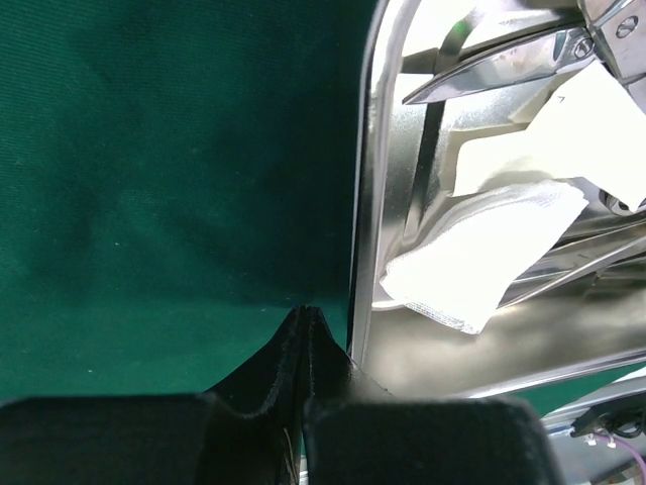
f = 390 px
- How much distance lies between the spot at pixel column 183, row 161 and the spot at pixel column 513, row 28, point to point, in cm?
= 8.6
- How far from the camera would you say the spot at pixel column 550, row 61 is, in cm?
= 9.8
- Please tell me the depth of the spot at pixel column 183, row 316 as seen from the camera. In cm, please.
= 14.5
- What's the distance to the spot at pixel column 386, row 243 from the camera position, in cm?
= 13.4
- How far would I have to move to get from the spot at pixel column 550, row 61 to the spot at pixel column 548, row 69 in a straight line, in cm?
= 0.2
